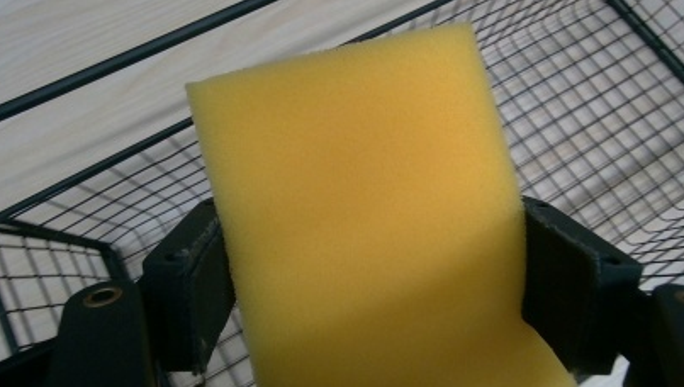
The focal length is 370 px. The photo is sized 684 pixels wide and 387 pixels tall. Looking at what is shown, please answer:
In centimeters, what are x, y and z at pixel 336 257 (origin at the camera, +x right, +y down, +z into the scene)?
(-0.1, 1.3, 7.8)

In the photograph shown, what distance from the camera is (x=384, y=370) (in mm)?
79

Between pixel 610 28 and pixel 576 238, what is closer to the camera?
pixel 576 238

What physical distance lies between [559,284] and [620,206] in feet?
0.608

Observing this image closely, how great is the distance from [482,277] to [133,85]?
242 millimetres

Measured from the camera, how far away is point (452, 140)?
0.265 feet

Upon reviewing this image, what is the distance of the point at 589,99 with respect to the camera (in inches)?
9.26

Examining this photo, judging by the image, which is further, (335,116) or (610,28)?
(610,28)

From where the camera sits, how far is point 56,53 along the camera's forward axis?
238 mm

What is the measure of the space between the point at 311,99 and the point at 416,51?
1.00 inches

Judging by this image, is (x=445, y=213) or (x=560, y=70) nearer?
(x=445, y=213)

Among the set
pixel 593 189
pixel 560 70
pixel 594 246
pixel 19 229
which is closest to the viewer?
pixel 594 246

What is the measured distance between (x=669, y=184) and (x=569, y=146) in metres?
0.061

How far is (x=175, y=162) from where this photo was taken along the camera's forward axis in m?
0.220

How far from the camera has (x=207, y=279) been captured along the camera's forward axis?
73 millimetres

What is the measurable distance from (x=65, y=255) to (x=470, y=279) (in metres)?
0.220

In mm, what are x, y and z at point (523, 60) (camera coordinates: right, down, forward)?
(119, -88, 241)

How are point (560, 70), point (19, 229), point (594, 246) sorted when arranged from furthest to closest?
point (560, 70)
point (19, 229)
point (594, 246)

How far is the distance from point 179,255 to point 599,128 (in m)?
0.256

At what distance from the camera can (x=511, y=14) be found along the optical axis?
247mm

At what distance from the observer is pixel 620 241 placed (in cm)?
21.2

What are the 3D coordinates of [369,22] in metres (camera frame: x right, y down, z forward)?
(0.018, -0.116, 0.250)

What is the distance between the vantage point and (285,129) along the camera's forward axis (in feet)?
0.253
